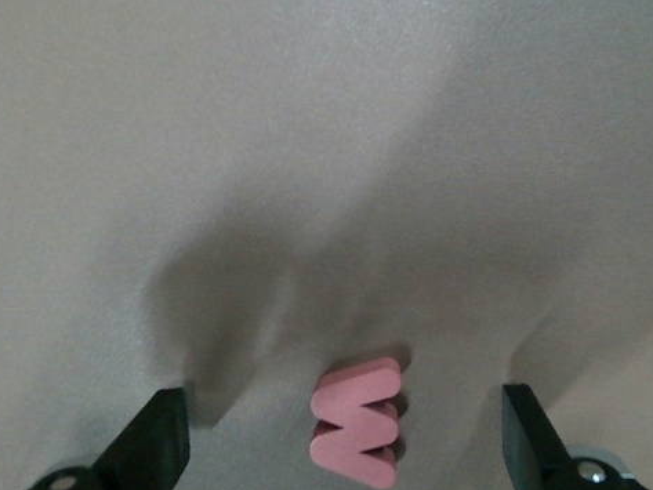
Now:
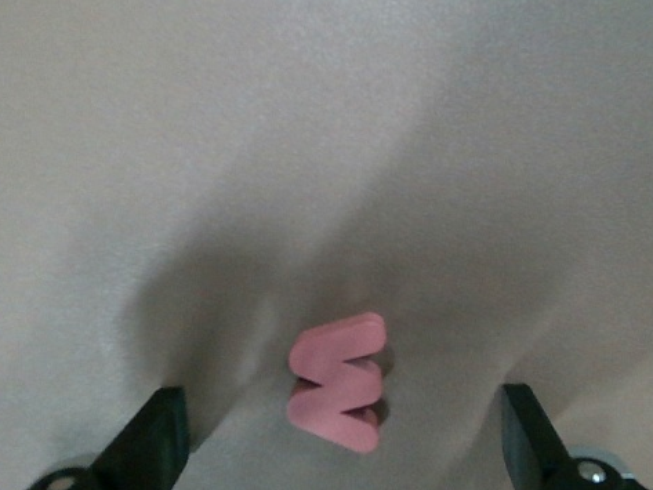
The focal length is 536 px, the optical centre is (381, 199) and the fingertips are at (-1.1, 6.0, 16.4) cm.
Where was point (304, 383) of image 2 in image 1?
[325, 426]
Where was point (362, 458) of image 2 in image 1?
out of view
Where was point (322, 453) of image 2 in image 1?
[343, 488]
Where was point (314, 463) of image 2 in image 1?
out of view
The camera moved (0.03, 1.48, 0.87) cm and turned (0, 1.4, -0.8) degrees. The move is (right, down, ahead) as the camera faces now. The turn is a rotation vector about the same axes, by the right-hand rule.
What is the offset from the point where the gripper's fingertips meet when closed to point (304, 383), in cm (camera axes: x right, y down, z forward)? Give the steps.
Match in image 1: (325, 426)
Lens distortion: small
Corrected for the turn = (325, 426) rotated by (0, -1.4, 0.8) degrees = (309, 426)
Disparity in y = 426 − 383 = 43 px
Pixels from centre = 426 − 199 = 227 px
Depth = (focal length × move down − pixels from centre × move ahead) ÷ disparity = (536 × 1.48 − 227 × 0.87) ÷ 43 = (793.28 − 197.49) ÷ 43 = 595.79 ÷ 43 = 13.9 cm
Right of the camera = (x − centre x) × depth ÷ focal length = (304 − 381) × 13.9 ÷ 536 = -2.0 cm
Down from the camera = (y − centre y) × depth ÷ focal length = (383 − 199) × 13.9 ÷ 536 = 4.8 cm
From the fingertips = (right, down, depth) − fingertips = (-2.0, 4.8, 13.9) − (-1.1, 6.0, 16.4) = (-0.9, -1.2, -2.5) cm
Is that point where the fingertips would close? maybe
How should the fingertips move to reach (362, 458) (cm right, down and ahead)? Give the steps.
Match in image 1: out of view, so can't triangulate
Estimated depth ≈ 14.9 cm
Right of the camera = (x − centre x) × depth ÷ focal length = (362 − 381) × 14.9 ÷ 536 = -0.5 cm
Down from the camera = (y − centre y) × depth ÷ focal length = (458 − 199) × 14.9 ÷ 536 = 7.2 cm
From the fingertips = (right, down, depth) − fingertips = (-0.5, 7.2, 14.9) − (-1.1, 6.0, 16.4) = (0.6, 1.2, -1.5) cm
Is that point where the fingertips would close? maybe
